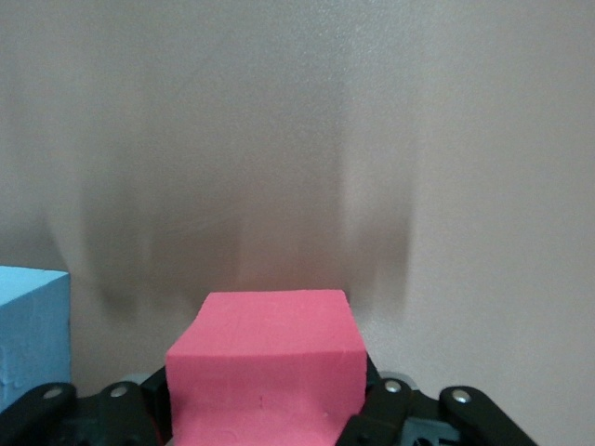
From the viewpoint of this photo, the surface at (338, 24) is 5.8 in away.
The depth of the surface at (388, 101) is 6.0 in.
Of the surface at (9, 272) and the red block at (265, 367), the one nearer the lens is the red block at (265, 367).
